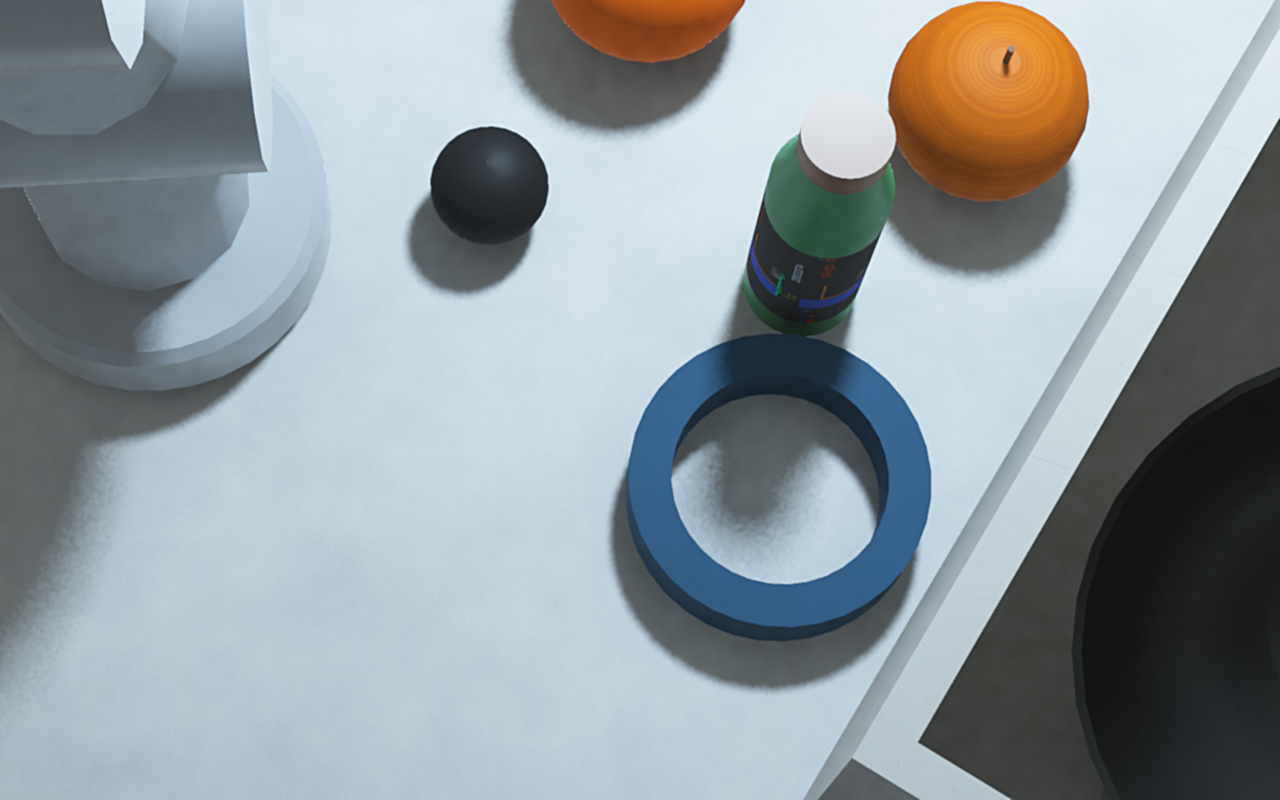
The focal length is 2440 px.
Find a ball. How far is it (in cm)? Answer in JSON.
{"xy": [489, 185], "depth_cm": 85.6}
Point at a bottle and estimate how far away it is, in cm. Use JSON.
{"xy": [821, 215], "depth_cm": 78.9}
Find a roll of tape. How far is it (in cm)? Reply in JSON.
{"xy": [818, 385], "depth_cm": 86.1}
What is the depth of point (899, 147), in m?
0.885
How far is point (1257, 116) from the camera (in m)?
0.681
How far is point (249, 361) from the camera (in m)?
0.869
